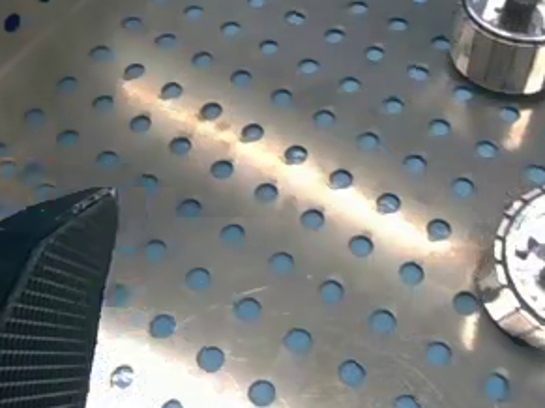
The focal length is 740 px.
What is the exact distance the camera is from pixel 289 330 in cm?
23.1

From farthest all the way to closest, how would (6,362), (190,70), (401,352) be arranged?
1. (190,70)
2. (401,352)
3. (6,362)

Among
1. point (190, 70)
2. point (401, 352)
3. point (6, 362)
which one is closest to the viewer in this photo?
point (6, 362)

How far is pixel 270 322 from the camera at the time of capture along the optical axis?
9.13 inches

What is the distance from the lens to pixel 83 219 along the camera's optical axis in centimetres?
9.1

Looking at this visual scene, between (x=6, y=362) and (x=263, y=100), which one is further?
(x=263, y=100)

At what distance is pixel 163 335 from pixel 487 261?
100mm

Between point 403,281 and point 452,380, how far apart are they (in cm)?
3.3

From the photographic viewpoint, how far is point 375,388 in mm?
222

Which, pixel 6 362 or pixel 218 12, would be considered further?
pixel 218 12

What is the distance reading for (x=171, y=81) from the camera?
280mm

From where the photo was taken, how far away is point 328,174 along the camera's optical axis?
0.842 ft

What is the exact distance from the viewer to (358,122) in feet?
0.877

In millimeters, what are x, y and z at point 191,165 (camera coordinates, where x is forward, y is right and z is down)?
(260, -28, -14)

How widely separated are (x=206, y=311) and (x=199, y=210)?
36mm

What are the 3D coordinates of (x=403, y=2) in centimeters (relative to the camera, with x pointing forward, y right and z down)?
(29.6, 5.4, -8.3)

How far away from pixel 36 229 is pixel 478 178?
7.73 inches

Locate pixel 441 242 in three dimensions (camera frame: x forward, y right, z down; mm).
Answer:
(242, 55, 12)

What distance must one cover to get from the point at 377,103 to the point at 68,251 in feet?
0.652

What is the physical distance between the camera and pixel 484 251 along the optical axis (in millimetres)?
237

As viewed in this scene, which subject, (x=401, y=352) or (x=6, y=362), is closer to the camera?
(x=6, y=362)

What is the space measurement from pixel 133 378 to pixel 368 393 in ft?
0.226

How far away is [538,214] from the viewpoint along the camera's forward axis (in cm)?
20.9
